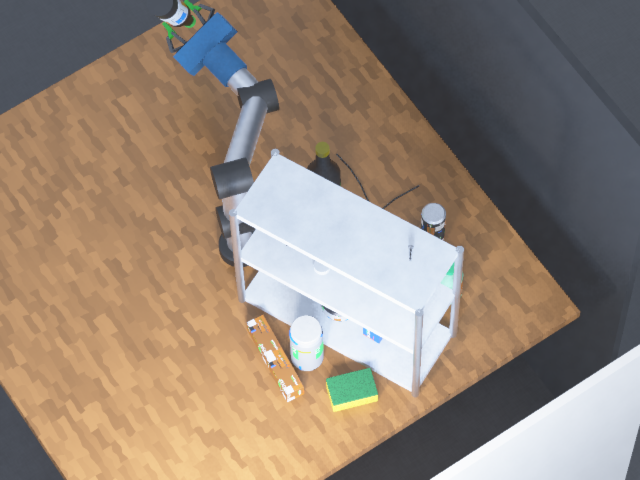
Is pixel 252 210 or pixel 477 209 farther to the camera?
pixel 477 209

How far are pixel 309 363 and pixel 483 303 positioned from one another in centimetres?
41.7

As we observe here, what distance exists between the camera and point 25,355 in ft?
17.457

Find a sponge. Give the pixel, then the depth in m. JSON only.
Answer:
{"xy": [351, 389], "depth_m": 5.231}

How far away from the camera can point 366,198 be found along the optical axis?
547.7cm

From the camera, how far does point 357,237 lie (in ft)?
16.314

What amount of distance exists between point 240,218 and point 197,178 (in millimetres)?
527

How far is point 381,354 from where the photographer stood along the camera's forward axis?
5.291 meters

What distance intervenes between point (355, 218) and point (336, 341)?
413 mm

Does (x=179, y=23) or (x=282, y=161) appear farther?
(x=179, y=23)

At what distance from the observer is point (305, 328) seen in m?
5.176

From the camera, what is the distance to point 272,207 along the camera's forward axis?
16.426 ft

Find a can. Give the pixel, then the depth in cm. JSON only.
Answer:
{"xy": [434, 220], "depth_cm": 530.3}

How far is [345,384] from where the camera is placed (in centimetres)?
523.6

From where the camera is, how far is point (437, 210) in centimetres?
531.4

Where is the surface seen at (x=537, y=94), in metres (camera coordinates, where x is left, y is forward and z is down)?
(-0.467, 5.228, -0.312)

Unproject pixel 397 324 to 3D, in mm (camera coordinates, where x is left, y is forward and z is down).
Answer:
(-162, 5103, 177)

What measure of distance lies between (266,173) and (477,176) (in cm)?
95.9

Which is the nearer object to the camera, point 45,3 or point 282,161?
point 282,161
